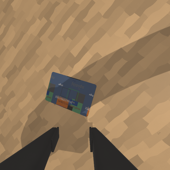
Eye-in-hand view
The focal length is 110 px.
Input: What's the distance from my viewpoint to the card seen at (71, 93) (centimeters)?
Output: 19.2cm.
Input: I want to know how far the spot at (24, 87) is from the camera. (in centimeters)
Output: 22.7cm.
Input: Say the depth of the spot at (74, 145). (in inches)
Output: 7.5in.
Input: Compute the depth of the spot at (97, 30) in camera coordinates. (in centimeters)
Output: 17.9cm.
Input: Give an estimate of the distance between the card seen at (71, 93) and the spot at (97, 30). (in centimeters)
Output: 11.0cm.
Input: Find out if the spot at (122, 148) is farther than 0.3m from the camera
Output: No.
